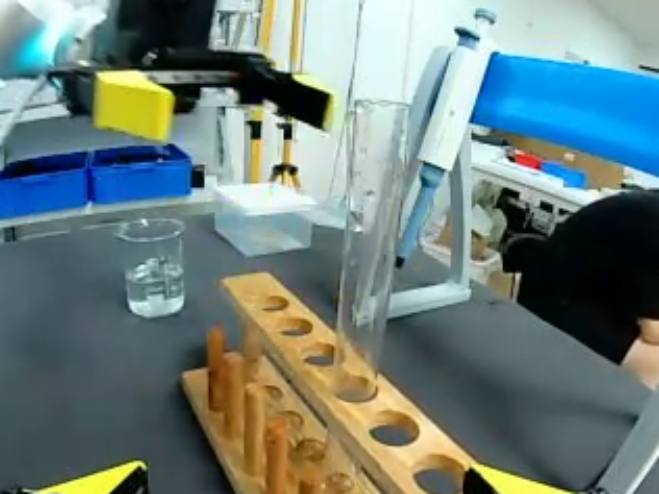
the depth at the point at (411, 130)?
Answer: 381 mm, roughly.
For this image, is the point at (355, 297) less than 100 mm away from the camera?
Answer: no
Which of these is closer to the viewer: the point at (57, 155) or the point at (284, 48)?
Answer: The point at (57, 155), by the look of it.
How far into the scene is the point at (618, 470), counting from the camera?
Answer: Looks like 198 mm.
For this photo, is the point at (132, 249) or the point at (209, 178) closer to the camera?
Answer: I'd say the point at (132, 249).
